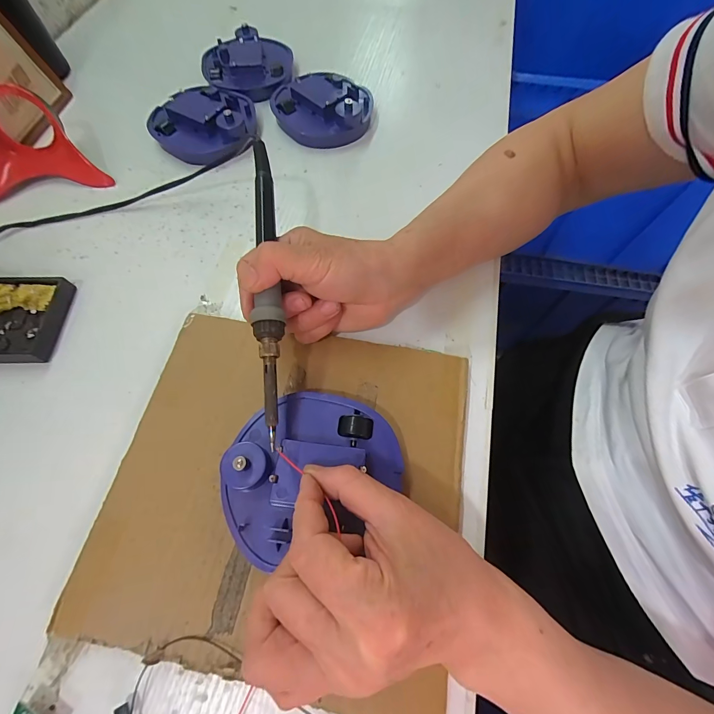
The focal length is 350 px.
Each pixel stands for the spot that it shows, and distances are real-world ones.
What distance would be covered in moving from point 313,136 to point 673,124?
0.993ft

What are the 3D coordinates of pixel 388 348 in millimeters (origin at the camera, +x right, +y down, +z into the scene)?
(25, -6, 274)

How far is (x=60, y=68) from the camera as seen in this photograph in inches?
16.65

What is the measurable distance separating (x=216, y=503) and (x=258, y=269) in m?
0.153

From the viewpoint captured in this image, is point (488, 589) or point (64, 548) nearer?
point (488, 589)

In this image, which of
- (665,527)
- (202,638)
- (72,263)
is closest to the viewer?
(202,638)

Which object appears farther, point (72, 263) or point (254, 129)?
point (254, 129)

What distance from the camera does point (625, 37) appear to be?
22.73 inches

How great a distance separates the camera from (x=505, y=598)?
169mm

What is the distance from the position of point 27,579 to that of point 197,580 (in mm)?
105

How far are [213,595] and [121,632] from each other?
0.172 ft

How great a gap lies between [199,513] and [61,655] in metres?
0.098

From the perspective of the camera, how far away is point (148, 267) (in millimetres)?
308

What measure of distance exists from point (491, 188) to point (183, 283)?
0.269 meters

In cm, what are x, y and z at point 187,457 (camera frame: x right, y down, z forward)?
(-11.6, 6.8, 23.6)

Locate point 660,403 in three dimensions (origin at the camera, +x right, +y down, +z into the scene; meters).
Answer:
(0.196, 0.030, 0.223)

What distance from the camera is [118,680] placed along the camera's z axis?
7.56 inches

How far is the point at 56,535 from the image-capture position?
0.715 ft

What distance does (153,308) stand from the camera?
294 mm

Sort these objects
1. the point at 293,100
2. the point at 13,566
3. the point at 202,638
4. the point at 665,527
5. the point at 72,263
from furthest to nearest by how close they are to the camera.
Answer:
the point at 293,100 → the point at 72,263 → the point at 665,527 → the point at 13,566 → the point at 202,638

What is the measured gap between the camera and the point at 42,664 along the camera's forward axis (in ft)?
0.639

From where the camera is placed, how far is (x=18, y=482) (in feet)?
0.772

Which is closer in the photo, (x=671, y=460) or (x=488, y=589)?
(x=488, y=589)
